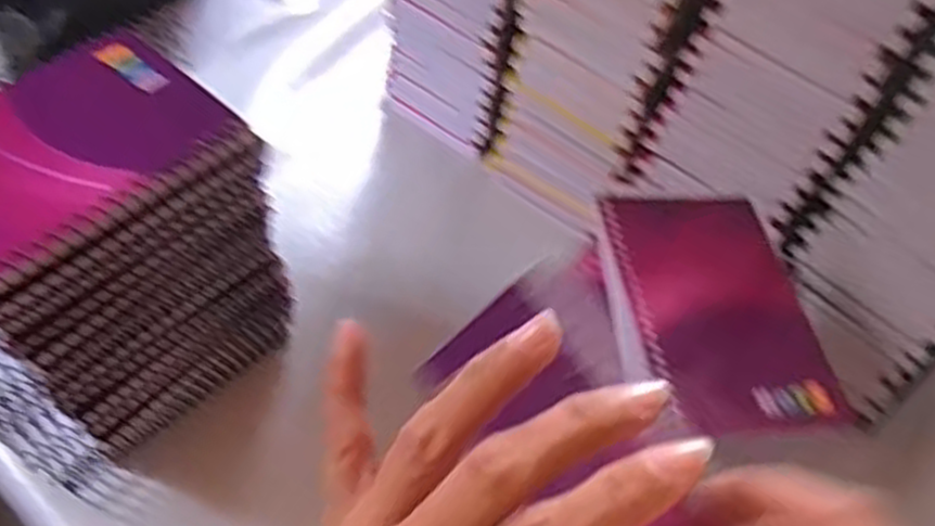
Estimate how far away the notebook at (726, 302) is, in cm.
37.0
